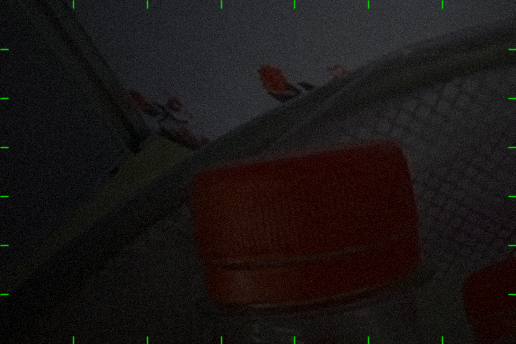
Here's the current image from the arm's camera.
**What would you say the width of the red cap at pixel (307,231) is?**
The real-world width of the red cap at pixel (307,231) is close to 17 mm.

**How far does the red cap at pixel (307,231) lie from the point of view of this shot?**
The distance between the lens and the red cap at pixel (307,231) is 80 mm.

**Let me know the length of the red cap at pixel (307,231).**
Judging from the image, the red cap at pixel (307,231) is about 28 mm long.

